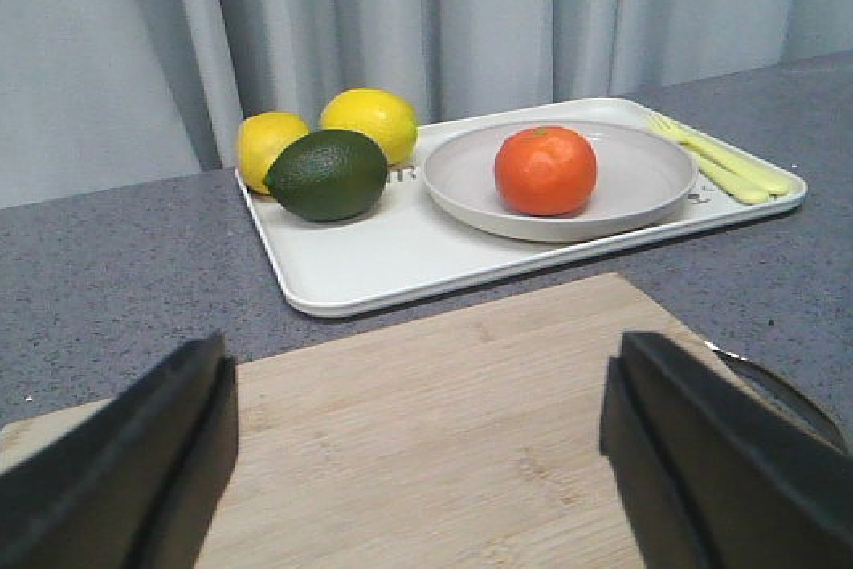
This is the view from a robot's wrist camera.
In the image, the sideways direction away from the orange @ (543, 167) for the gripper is left.
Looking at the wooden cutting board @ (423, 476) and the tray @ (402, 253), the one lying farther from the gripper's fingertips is the tray.
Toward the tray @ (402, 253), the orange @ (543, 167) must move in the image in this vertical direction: down.
